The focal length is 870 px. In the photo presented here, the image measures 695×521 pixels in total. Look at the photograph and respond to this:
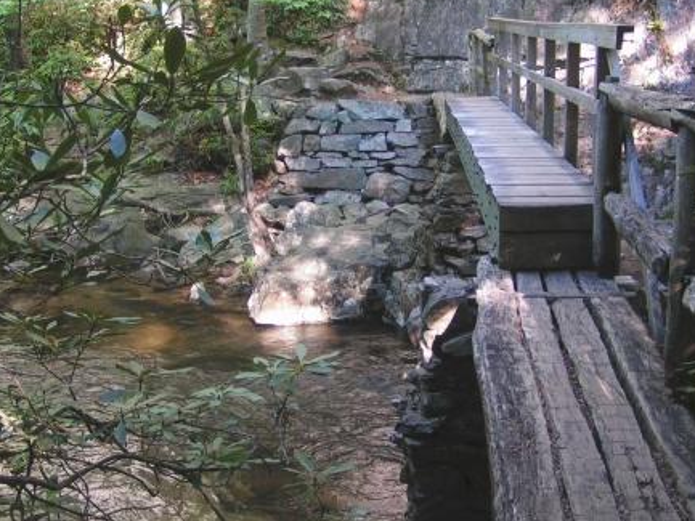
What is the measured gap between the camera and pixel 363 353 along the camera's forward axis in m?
7.79

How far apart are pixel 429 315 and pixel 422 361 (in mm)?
234

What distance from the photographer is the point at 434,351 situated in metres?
3.88

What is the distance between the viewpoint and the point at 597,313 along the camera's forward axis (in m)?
3.42

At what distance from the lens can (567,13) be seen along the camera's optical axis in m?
13.0

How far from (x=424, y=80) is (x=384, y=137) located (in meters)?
2.12

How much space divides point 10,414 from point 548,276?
257 cm

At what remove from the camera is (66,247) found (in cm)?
215

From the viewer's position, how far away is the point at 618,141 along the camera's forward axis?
3.96m

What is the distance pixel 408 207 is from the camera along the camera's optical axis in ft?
34.7

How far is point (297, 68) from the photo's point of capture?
13.3 metres

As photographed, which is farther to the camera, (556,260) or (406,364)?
(406,364)

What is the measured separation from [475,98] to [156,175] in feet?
15.5

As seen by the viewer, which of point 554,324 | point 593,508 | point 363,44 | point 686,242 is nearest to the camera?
point 593,508

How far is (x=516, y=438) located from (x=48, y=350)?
132 centimetres

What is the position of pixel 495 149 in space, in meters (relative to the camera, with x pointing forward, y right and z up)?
(6.05, 1.02, 0.77)

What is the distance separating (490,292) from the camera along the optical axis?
3720 mm

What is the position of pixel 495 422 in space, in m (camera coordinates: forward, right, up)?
(2.64, 0.44, -0.49)

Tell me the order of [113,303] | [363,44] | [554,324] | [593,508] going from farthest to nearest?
[363,44], [113,303], [554,324], [593,508]

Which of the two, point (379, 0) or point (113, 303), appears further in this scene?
point (379, 0)

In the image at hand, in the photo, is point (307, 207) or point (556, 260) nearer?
point (556, 260)

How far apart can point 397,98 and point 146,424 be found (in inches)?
438

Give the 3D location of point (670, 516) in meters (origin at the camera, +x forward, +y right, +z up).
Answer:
(2.13, 0.78, -0.62)
